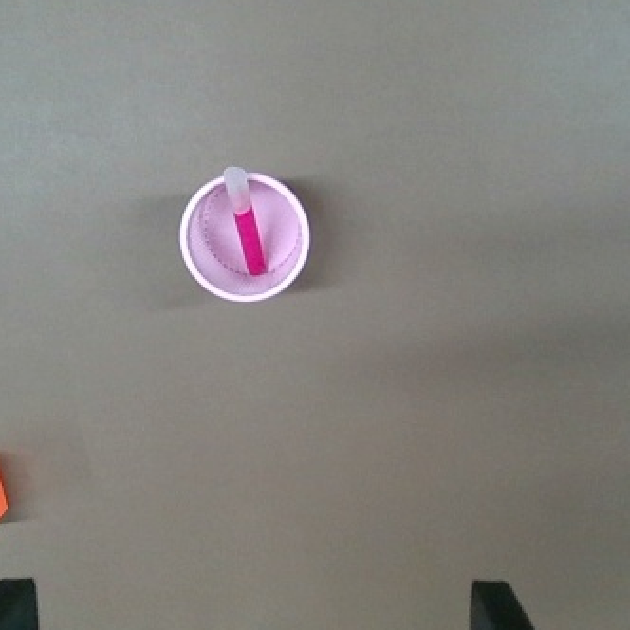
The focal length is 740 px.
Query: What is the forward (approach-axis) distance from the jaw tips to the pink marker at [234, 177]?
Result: The pink marker at [234, 177] is 34.0 cm ahead.
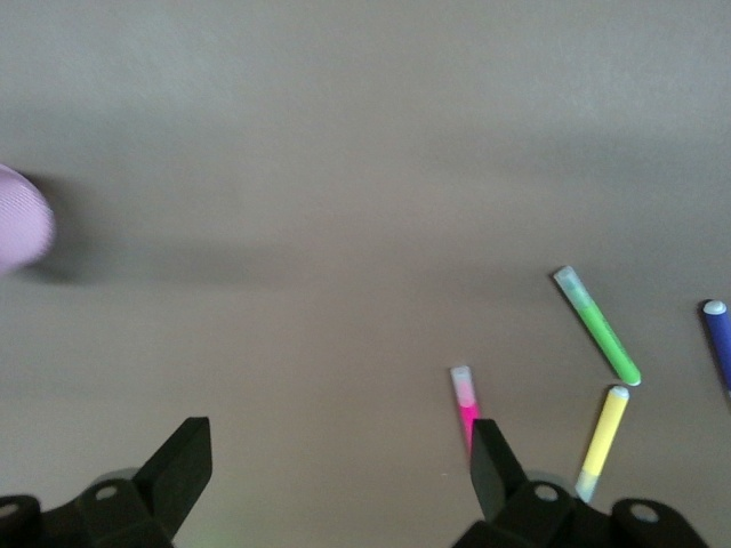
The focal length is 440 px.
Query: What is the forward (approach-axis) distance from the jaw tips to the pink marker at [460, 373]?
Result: The pink marker at [460, 373] is 22.5 cm ahead.
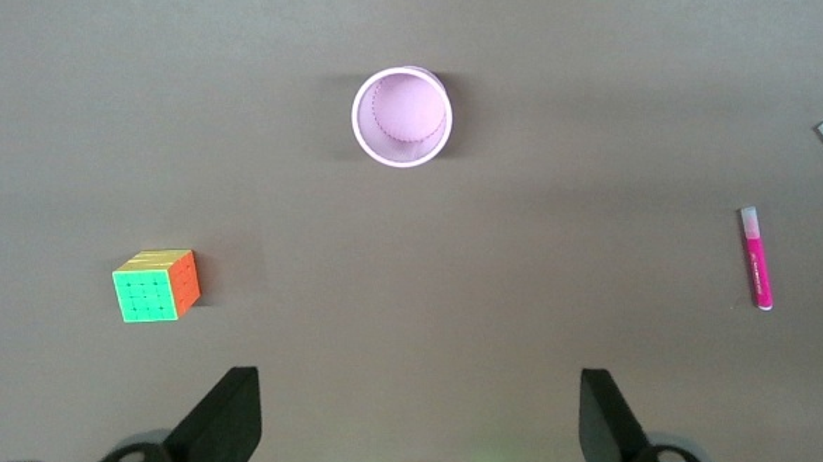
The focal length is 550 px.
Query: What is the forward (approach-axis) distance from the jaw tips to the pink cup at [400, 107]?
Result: The pink cup at [400, 107] is 42.2 cm ahead.
